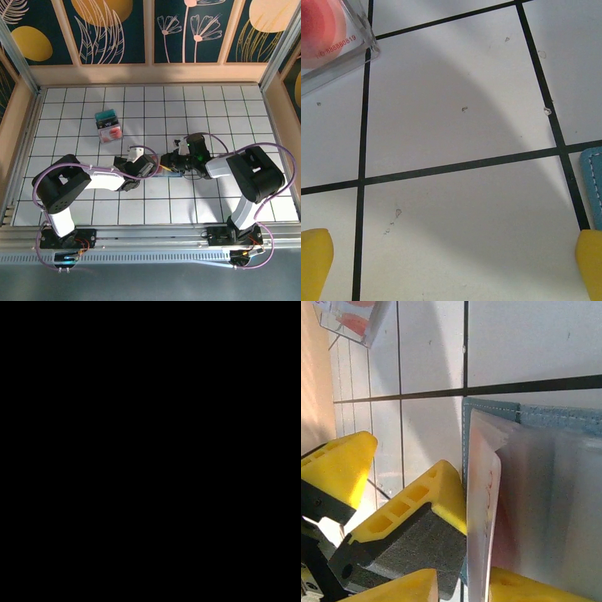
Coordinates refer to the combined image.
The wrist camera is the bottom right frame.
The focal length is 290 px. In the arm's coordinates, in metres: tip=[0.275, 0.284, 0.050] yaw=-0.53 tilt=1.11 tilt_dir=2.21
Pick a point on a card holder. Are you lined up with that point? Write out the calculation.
Card holder: at (597, 422)
Spot straight below the gripper: (545, 558)
Offset right in the picture ≈ 0.025 m
Offset up in the picture ≈ 0.051 m
Picture right, in the arm's axes = (cos(yaw), sin(yaw)) = (cos(-0.53), sin(-0.53)) = (0.863, -0.506)
Picture up, in the arm's axes = (-sin(yaw), cos(yaw)) = (0.506, 0.863)
Move = offset right · picture right + offset up · picture up = 0.025 · (0.863, -0.506) + 0.051 · (0.506, 0.863) = (0.047, 0.031) m
Goal = tip + move = (0.275, 0.284) + (0.047, 0.031) = (0.322, 0.315) m
Length of the move = √(0.047² + 0.031²) = 0.056 m
Lined up (within 0.02 m)? 0.056 ≥ 0.02, so no
